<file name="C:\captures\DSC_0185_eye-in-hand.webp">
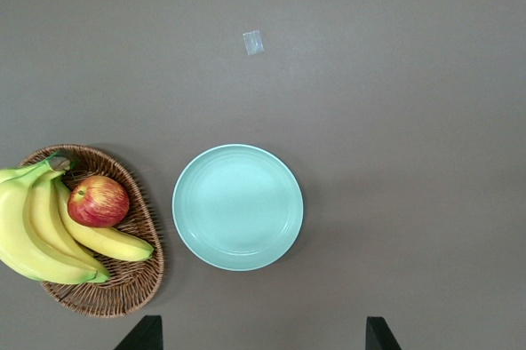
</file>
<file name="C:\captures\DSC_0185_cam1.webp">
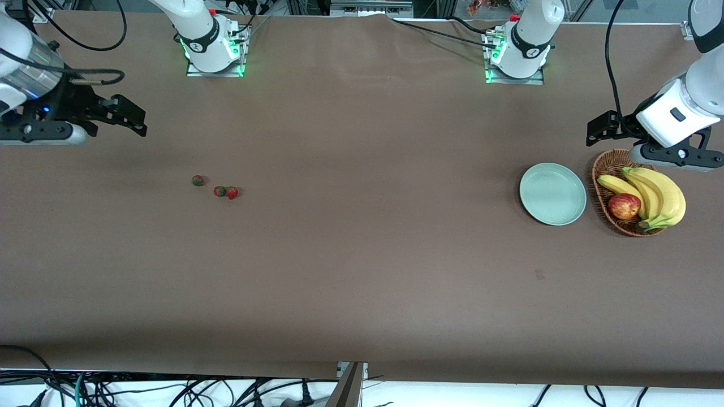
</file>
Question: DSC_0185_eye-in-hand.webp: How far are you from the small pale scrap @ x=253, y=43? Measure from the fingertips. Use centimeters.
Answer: around 43.3 centimeters

